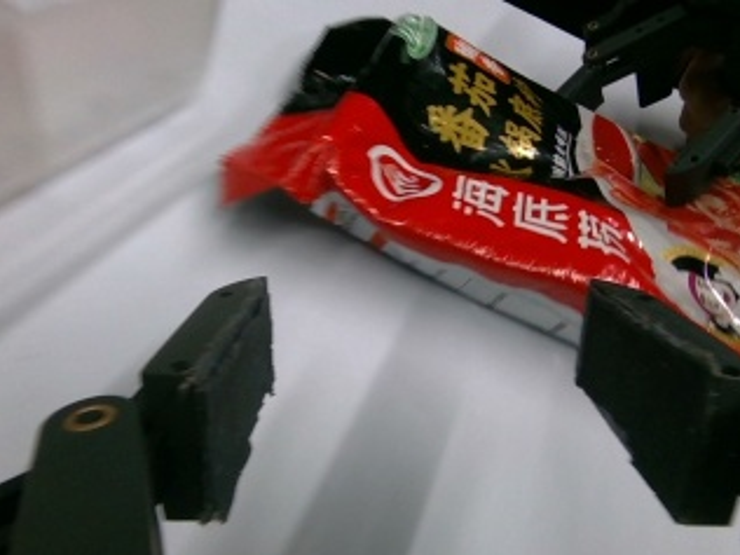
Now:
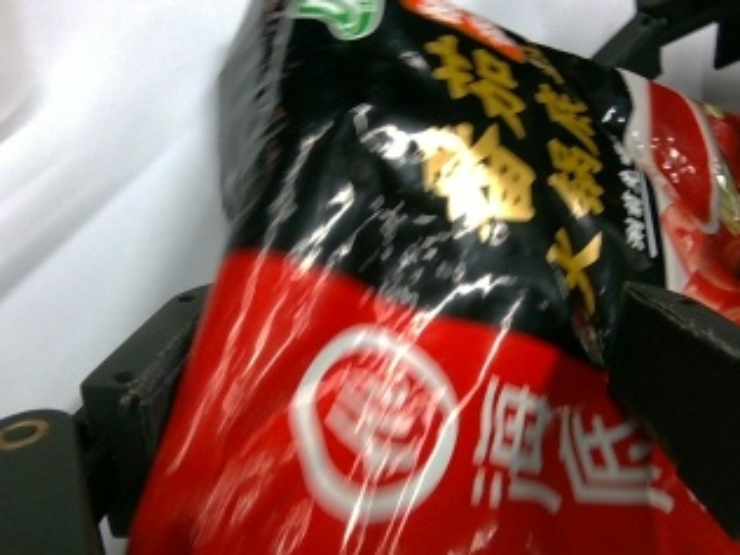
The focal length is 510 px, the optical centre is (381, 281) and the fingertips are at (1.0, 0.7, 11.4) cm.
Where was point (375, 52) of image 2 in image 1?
[424, 66]
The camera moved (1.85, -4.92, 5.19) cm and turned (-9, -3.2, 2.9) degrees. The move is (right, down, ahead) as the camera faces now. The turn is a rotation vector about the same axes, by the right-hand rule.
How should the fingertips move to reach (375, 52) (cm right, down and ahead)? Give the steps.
In image 1: (424, 66)
Lens distortion: small
With the camera's turn undone = (424, 66) rotated by (9, 3.2, -2.9) degrees = (444, -41)
Parallax in y = -41 - 52 = -93 px
Pixels from centre = -41 - 281 = -322 px
Depth = (focal length * move down - pixels from centre * move ahead) / parallax = (510 * (-4.92) - (-322) * 5.19) / (-93) = (-2509.2 - (-1671.18)) / (-93) = -838.02 / (-93) = 9.0 cm
Right of the camera = (x - centre x) * depth / focal length = (375 - 381) * 9.0 / 510 = -0.1 cm
Down from the camera = (y - centre y) * depth / focal length = (52 - 281) * 9.0 / 510 = -4.0 cm
Offset = (right, down, depth) - fingertips = (-0.1, -4.0, 9.0) - (1.0, 0.7, 11.4) = (-1.1, -4.7, -2.4) cm
Between the fingers? no
